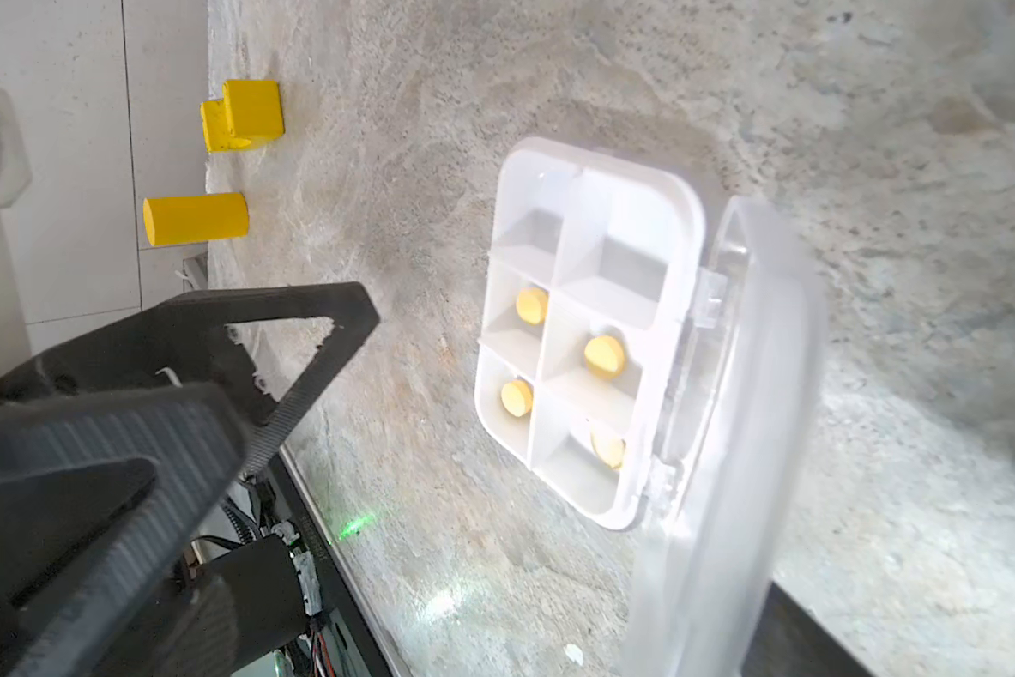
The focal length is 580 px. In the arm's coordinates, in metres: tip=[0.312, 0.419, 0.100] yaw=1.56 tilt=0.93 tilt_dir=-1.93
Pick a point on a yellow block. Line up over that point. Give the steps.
Yellow block: pixel (244, 117)
Spot straight below the gripper: (736, 447)
Offset right in the image ≈ -0.285 m
Offset up in the image ≈ 0.087 m
Image right, in the arm's axes = (cos(yaw), sin(yaw)) = (cos(1.56), sin(1.56)) = (0.011, 1.000)
Image up, in the arm's axes = (-sin(yaw), cos(yaw)) = (-1.000, 0.011)
Move = offset right × image right + offset up × image up = -0.285 × (0.011, 1.000) + 0.087 × (-1.000, 0.011) = (-0.090, -0.284) m
New position = tip + move = (0.312, 0.419) + (-0.090, -0.284) = (0.222, 0.135) m
Length of the move = √((-0.090)² + (-0.284)²) = 0.298 m
Lined up to begin with (within 0.02 m)? 0.298 ≥ 0.02, so no
